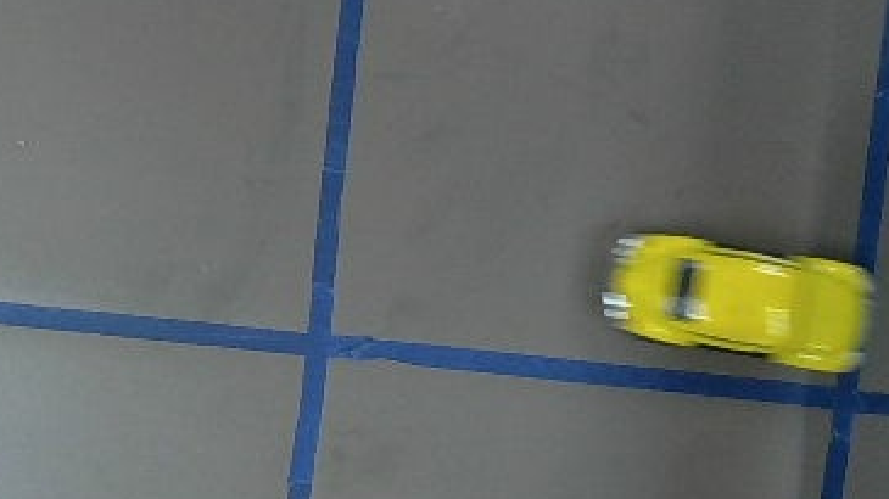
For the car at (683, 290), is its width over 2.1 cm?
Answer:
Yes
